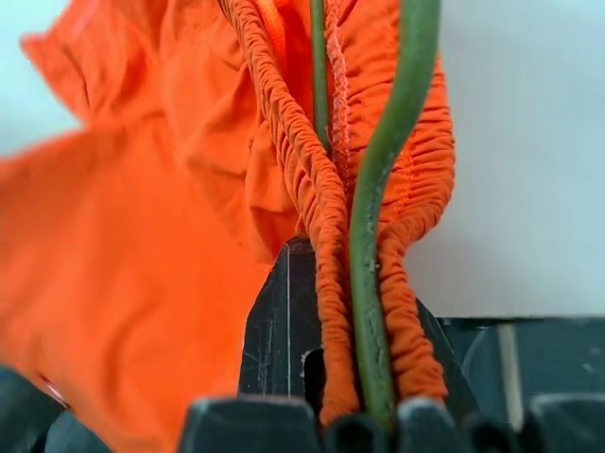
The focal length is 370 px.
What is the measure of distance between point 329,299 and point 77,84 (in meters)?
0.26

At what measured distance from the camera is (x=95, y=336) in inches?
8.15

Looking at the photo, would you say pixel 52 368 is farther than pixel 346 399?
Yes

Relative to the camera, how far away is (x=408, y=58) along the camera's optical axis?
69mm

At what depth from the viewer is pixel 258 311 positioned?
0.07m

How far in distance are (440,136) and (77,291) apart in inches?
8.52

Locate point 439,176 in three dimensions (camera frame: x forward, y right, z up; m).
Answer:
(0.078, 0.030, 0.011)

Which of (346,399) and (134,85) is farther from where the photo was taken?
(134,85)

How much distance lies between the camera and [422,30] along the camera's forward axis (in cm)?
6.9

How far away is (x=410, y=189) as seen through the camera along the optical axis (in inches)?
3.04

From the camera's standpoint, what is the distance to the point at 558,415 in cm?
4.5

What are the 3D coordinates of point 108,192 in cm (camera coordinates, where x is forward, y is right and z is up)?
(22.9, -11.7, 2.1)

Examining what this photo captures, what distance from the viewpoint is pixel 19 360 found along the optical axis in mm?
220

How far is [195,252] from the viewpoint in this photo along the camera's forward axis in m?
0.22

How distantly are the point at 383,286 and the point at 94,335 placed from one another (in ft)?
0.66

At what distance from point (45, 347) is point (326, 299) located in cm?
22.3
